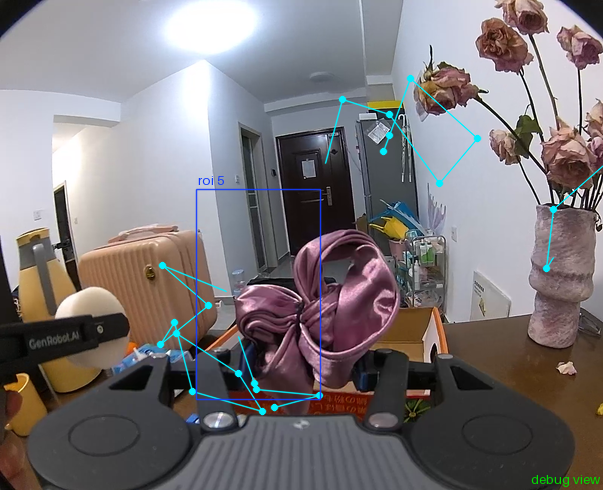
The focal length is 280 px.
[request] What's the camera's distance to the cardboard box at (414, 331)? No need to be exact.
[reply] 18 inches
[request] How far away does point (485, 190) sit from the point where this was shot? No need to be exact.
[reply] 40 inches
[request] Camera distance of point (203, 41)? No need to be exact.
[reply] 73 inches
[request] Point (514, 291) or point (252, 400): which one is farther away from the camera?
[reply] Point (514, 291)
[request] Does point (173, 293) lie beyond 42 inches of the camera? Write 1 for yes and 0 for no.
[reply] 0
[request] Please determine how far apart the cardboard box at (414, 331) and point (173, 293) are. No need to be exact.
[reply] 17 inches
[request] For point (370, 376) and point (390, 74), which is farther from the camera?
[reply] Point (390, 74)
